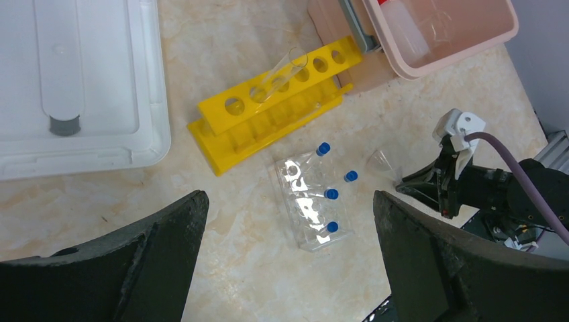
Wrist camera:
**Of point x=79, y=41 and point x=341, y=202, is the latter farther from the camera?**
yes

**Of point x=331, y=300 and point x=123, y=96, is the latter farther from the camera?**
no

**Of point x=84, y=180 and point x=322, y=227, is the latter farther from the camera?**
yes

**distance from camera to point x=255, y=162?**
41.1 cm

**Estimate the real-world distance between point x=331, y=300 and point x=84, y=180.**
36.3 cm

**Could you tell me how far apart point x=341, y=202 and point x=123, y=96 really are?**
33.7 cm

